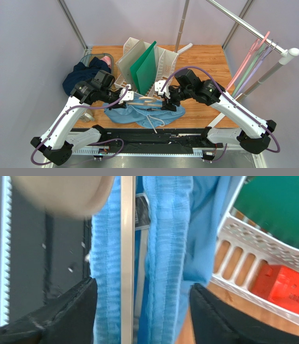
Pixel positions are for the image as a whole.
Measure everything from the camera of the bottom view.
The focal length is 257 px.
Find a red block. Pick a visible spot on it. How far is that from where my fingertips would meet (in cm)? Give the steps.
Where the fingertips would meet: at (143, 287), depth ~ 14.9 cm
Red block: at (281, 285), depth ~ 36.0 cm
Forward = object depth - fingertip depth = 36.0 - 14.9 = 21.1 cm
Right of the fingertips ~ 19.5 cm
Down from the fingertips ~ 2.3 cm
Straight-line distance = sqrt(forward**2 + right**2 + down**2) = sqrt(21.1**2 + 19.5**2 + 2.3**2) = 28.8 cm
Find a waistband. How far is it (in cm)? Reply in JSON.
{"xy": [165, 235], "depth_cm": 17.2}
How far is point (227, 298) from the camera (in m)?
0.423
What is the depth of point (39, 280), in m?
0.402
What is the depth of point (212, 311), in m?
0.098
